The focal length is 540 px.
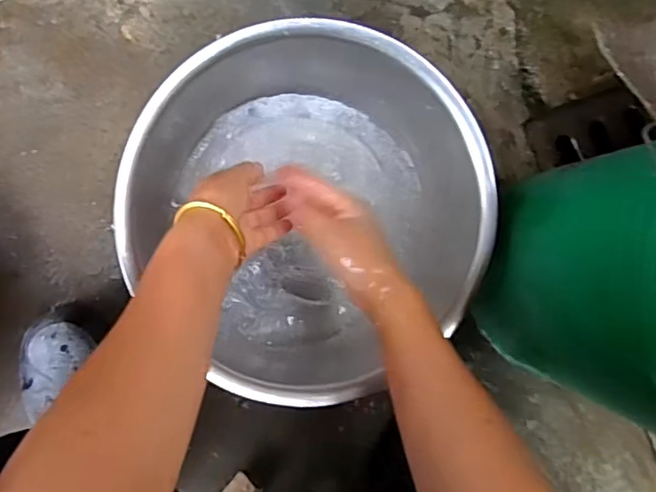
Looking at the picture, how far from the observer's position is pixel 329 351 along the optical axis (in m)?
0.633

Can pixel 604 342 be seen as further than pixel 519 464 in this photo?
Yes

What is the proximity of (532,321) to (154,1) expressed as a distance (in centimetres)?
54.5

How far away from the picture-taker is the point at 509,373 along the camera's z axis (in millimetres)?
698

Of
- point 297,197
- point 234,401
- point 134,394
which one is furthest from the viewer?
point 234,401

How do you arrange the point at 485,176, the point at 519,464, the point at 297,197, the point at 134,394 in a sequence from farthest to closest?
the point at 485,176 > the point at 297,197 > the point at 519,464 > the point at 134,394

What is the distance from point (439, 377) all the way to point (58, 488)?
267 mm

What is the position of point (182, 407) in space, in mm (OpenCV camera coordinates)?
(-89, 98, 329)

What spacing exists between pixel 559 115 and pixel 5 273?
71.2 centimetres

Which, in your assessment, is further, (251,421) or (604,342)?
(251,421)

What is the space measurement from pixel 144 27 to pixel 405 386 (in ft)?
1.593

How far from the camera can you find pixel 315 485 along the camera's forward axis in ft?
2.195

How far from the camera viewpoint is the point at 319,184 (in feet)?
1.663

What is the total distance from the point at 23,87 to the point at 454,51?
1.702 ft

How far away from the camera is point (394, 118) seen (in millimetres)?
622

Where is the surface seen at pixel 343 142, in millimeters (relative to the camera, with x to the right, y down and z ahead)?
(19, -126, 645)

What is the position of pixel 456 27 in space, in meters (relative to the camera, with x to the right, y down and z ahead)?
(0.163, -0.278, 0.677)

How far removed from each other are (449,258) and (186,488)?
15.70 inches

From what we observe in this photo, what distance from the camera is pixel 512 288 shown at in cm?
59.0

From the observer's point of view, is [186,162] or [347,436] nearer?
[186,162]

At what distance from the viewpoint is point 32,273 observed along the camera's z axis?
588 millimetres

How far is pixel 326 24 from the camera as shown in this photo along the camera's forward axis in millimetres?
533

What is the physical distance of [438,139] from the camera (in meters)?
0.594
